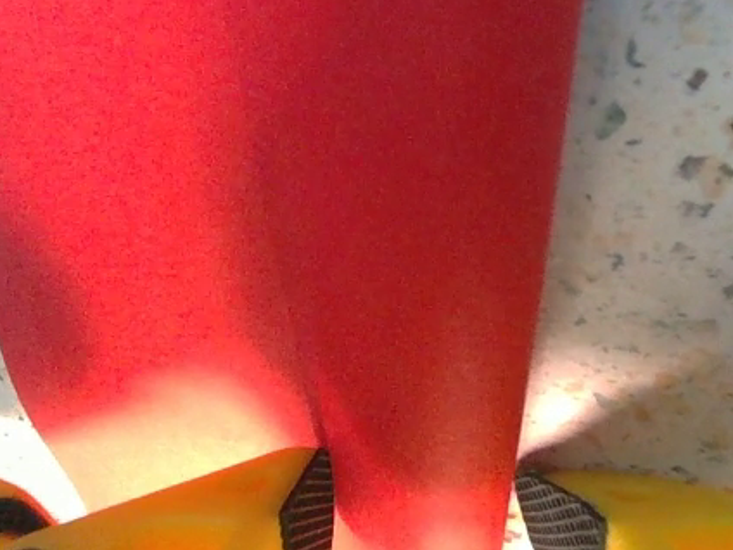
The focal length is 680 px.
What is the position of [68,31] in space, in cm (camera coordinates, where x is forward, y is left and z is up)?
(7.4, 3.2, 2.6)

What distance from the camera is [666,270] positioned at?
62mm

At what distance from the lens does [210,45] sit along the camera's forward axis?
0.067 m

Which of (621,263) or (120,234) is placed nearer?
(621,263)

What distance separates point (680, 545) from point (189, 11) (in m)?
0.073

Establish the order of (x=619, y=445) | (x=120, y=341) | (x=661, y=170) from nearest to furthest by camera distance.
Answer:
1. (x=661, y=170)
2. (x=619, y=445)
3. (x=120, y=341)

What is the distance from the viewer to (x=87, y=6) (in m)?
0.071

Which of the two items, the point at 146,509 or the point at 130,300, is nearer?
the point at 146,509

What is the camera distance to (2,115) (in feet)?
0.281

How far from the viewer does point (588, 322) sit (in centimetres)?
7.0

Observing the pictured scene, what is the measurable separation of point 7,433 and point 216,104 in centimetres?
10.5

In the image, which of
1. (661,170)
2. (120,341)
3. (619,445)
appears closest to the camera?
(661,170)

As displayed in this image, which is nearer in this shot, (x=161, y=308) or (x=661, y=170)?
(x=661, y=170)

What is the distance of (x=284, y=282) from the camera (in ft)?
0.267

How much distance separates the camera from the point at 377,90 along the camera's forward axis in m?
0.061

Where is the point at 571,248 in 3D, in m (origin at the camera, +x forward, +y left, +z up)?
(0.065, -0.020, 0.003)

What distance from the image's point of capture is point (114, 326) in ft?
0.336

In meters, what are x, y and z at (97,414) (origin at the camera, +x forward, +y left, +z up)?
(0.121, 0.045, -0.023)

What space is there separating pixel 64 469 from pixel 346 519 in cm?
6.5

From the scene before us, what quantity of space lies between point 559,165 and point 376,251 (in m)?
0.022

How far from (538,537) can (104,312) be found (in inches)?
2.67

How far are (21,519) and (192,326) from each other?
3.4 cm

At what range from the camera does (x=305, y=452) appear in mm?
90
